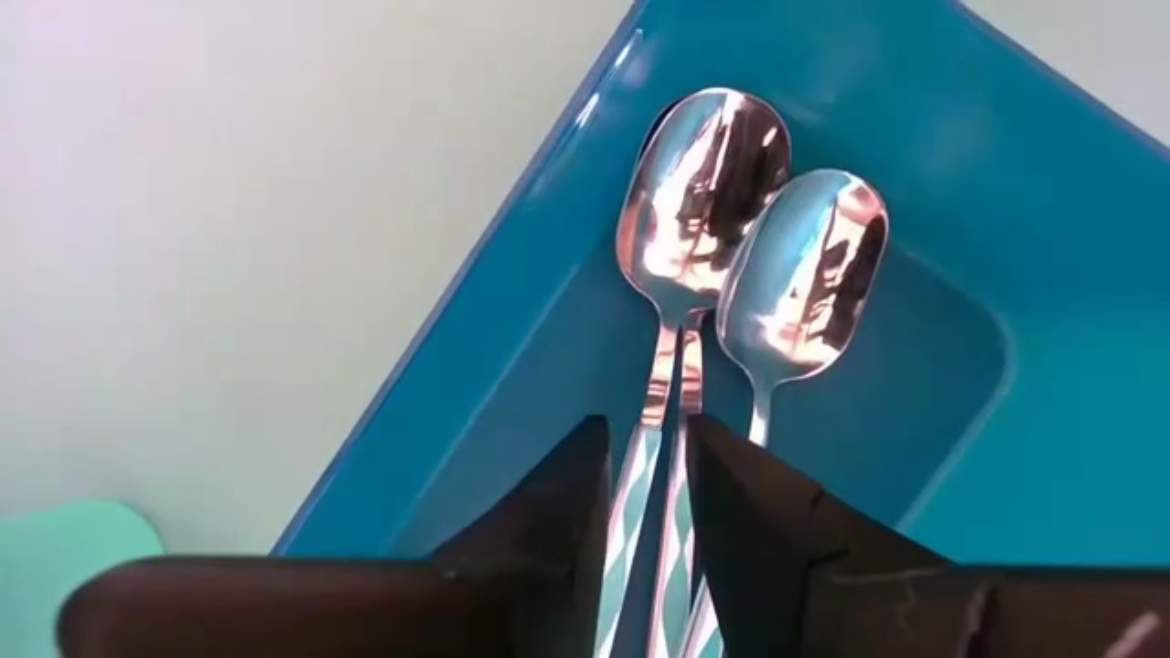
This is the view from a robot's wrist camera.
Whats the length of the silver spoon at (810,253)
No need to be exact. Don't use digits. six centimetres
Would the silver spoon at (810,253) make it through a 1.9 centimetres-wide passage? Return a boolean. false
How far does the camera sit from the silver spoon at (810,253)? No need to be exact. Don't use digits. thirteen centimetres
